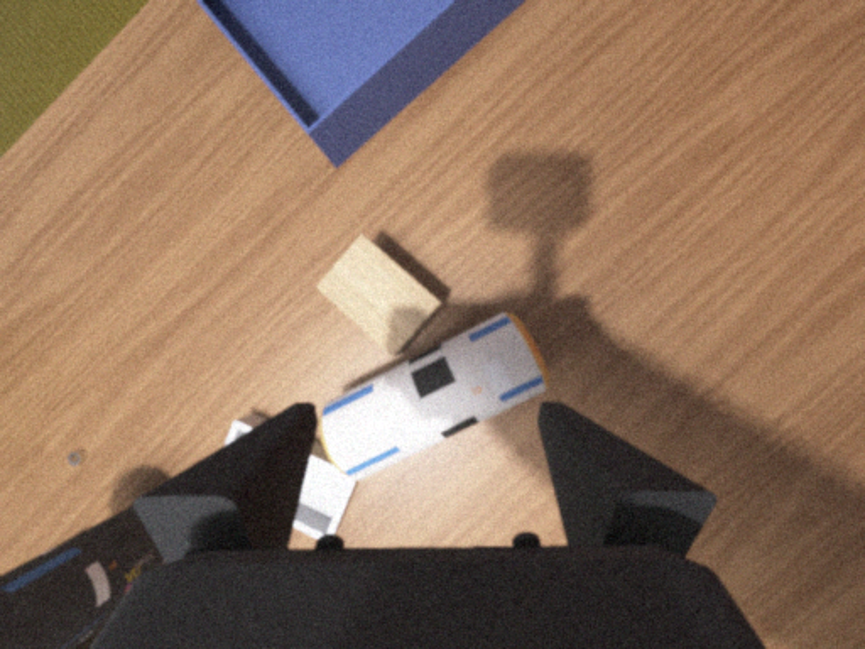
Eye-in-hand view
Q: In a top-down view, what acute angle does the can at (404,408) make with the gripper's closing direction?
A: 27°
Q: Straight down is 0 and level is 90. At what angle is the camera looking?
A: 5°
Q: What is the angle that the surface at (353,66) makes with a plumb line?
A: 90°
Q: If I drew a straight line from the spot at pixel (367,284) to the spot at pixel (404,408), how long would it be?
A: 3 inches
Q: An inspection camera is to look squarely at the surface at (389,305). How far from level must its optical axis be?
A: 90°
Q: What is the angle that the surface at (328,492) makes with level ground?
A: 0°
